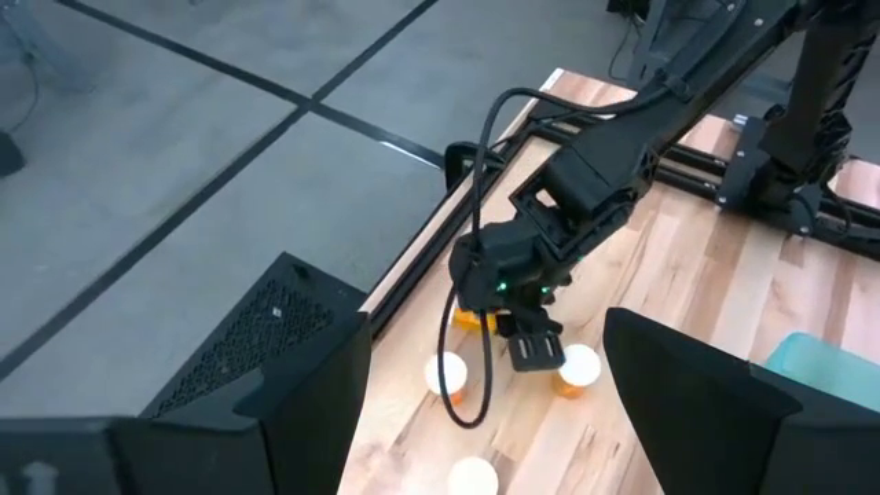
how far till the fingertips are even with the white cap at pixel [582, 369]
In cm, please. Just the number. 30.2
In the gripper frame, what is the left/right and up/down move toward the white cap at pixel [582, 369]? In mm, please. right by 134 and down by 221
